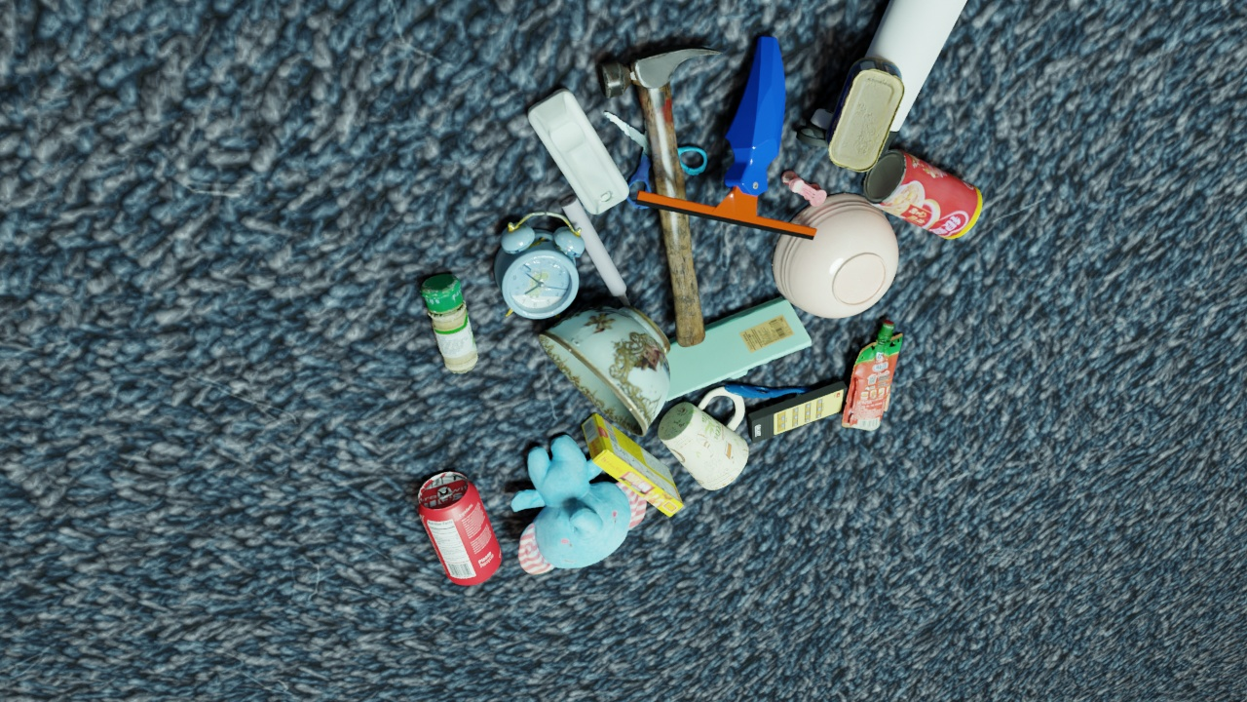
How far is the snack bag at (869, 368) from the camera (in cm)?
115.8
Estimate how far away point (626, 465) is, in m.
1.105
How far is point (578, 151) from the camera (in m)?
0.887
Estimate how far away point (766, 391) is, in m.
1.136
